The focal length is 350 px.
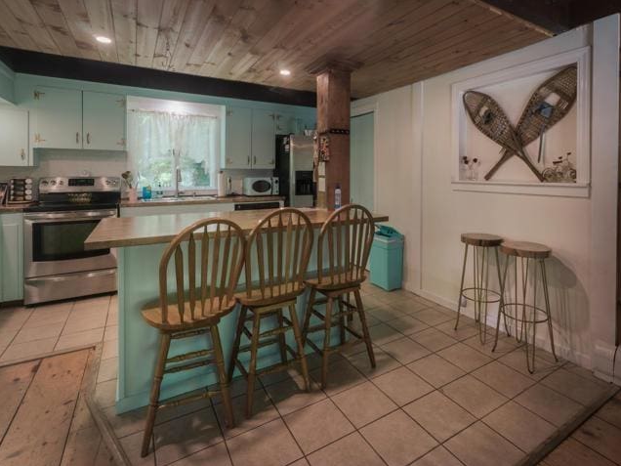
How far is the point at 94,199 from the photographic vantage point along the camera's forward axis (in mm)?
3809

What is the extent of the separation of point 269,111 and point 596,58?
3.63 metres

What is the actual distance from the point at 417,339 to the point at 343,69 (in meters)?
2.31

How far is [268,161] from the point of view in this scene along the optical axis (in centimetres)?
495

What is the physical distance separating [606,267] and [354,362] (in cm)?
173

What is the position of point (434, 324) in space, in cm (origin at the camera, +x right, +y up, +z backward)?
(109, -81, -308)

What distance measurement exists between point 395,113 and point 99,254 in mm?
3533

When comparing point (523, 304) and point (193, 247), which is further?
point (523, 304)

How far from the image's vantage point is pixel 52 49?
2778mm

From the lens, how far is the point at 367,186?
183 inches

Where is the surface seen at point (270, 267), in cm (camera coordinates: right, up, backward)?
(-21, -18, -186)

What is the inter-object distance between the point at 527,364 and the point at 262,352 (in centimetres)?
182

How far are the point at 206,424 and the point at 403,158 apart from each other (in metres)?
3.17

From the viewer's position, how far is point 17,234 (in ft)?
11.0

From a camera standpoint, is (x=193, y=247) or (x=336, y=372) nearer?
(x=193, y=247)

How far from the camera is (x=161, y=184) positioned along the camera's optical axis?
4.55 meters

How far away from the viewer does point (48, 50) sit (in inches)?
110

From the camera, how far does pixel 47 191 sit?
3.65 m

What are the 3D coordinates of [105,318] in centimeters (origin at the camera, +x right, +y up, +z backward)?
(-186, -78, -317)

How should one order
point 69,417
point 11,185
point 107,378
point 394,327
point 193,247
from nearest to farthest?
point 193,247
point 69,417
point 107,378
point 394,327
point 11,185

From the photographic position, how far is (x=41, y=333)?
2.87 metres

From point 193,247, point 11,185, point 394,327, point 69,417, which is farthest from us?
point 11,185

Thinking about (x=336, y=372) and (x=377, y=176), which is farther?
(x=377, y=176)
